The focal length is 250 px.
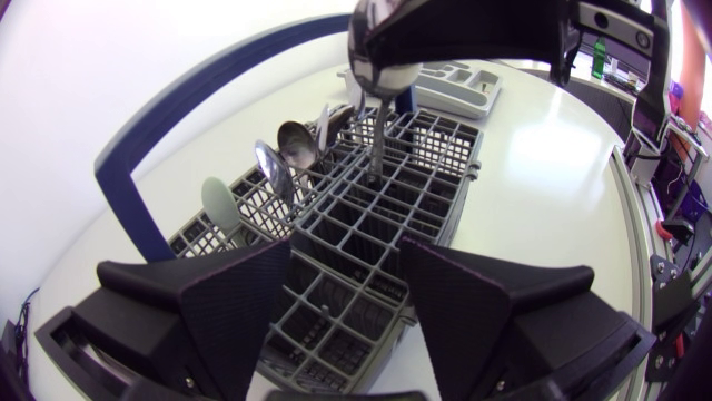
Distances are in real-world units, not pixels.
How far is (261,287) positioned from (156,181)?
1.686ft

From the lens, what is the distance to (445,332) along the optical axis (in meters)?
0.061

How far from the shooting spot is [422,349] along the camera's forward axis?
0.556 ft

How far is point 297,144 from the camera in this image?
6.91 inches

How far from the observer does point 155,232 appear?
0.068 m

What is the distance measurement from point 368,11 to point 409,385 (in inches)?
9.30

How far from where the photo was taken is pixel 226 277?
5.4 cm

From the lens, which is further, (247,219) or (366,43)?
(247,219)

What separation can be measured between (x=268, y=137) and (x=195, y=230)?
356 millimetres

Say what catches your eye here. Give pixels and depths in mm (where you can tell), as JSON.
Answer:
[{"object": "pale green utensil", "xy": [219, 203], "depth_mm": 131}, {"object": "slim metal utensil", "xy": [378, 123]}]

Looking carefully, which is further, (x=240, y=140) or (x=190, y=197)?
(x=240, y=140)

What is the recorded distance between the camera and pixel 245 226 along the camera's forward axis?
0.472 feet

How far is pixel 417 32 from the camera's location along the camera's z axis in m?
0.067

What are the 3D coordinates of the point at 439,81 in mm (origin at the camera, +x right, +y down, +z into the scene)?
(208, -220, 498)

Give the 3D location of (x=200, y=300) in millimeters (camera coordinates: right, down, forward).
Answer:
(-31, 25, 43)

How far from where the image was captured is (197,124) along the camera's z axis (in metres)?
0.558

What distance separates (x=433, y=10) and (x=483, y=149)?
359 millimetres

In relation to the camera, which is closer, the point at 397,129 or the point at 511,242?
the point at 397,129
